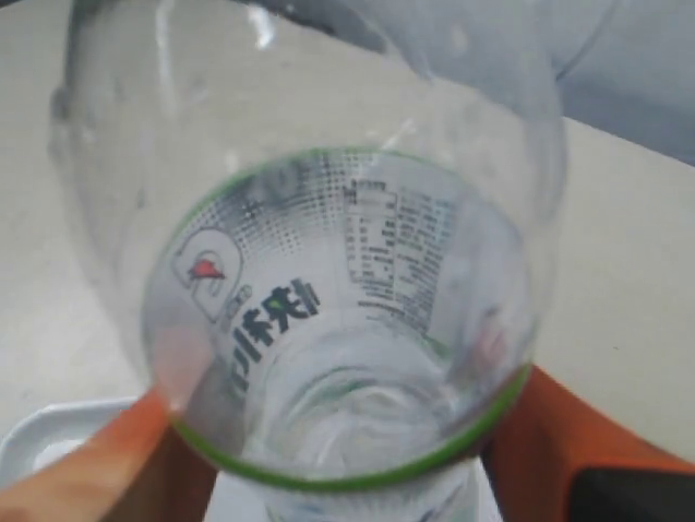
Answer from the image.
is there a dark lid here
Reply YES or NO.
NO
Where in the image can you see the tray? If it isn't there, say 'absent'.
(36,437)
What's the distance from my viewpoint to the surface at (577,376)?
0.332 meters
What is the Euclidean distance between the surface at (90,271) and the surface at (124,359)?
0.081 meters
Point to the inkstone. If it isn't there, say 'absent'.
absent
